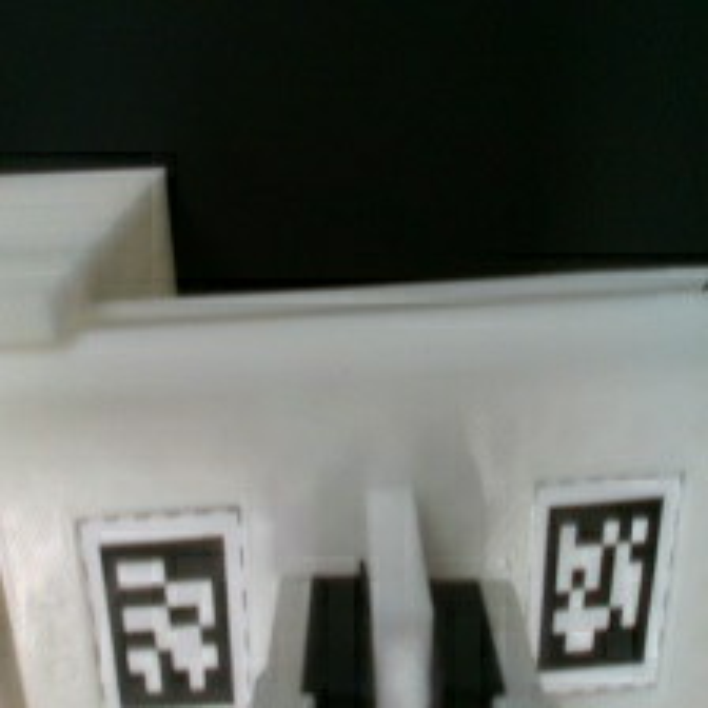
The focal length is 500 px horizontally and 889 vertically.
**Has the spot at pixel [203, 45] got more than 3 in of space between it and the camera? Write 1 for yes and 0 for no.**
1

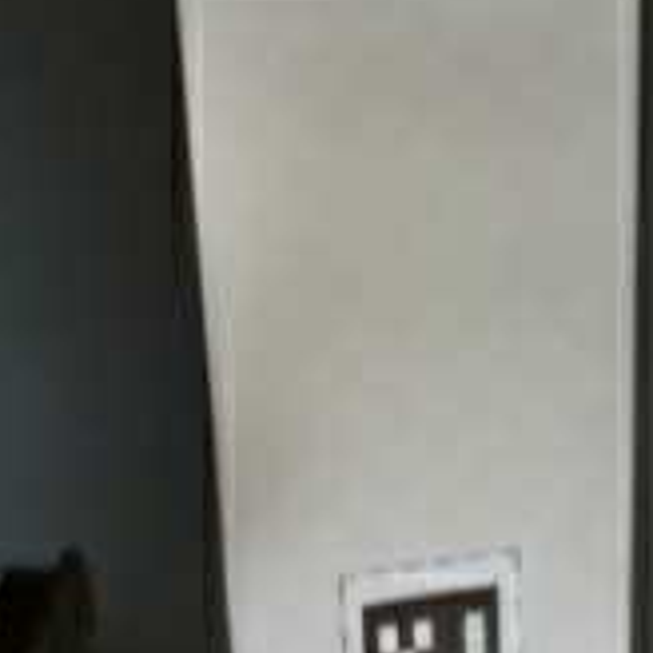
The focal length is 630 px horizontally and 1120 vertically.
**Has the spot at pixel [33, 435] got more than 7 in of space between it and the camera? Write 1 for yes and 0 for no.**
0

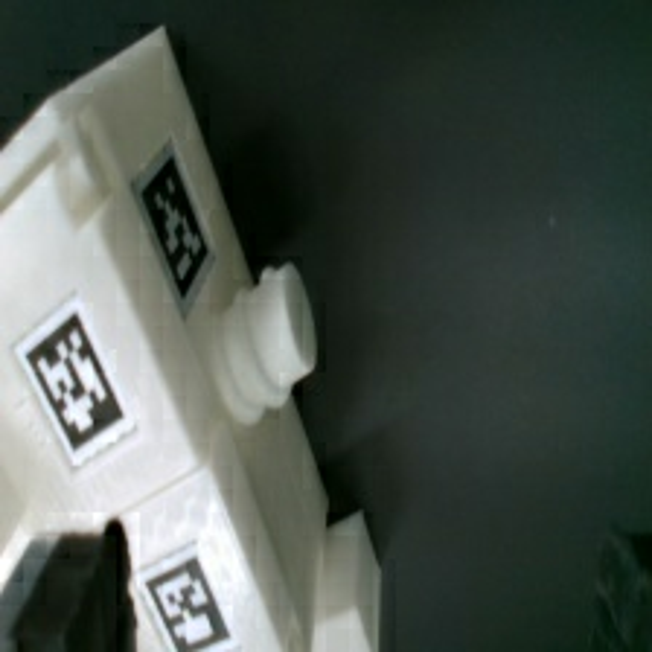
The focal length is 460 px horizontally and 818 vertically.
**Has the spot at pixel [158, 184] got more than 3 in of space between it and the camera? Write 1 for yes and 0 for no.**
1

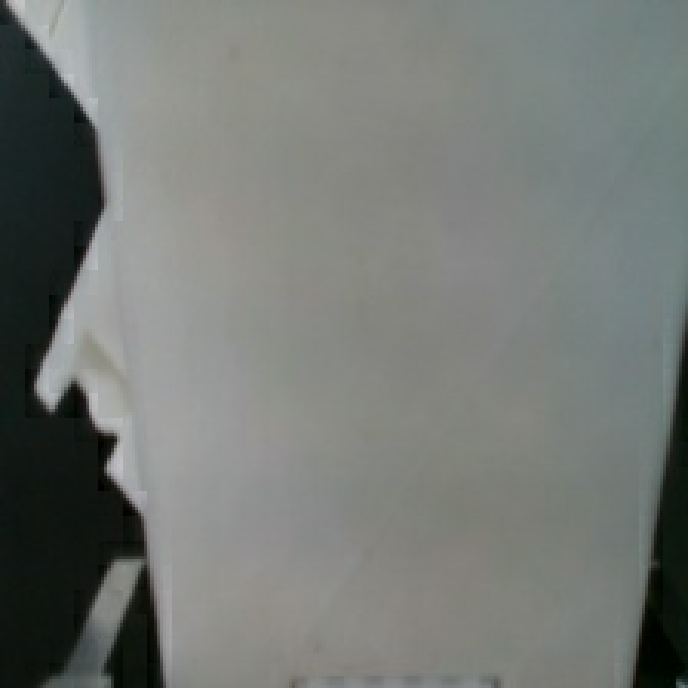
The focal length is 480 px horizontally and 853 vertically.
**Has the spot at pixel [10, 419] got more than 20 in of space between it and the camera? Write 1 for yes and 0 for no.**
0

